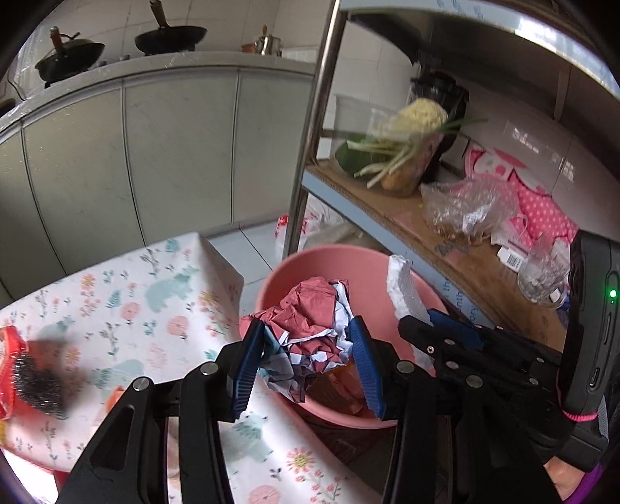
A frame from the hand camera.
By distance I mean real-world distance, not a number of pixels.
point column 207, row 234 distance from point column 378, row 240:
0.816 metres.
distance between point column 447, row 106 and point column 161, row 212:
0.955 metres.
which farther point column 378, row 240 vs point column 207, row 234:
Point column 207, row 234.
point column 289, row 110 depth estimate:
0.806 metres.
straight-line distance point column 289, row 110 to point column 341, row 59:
0.315 metres.
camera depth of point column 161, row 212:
0.765 metres.
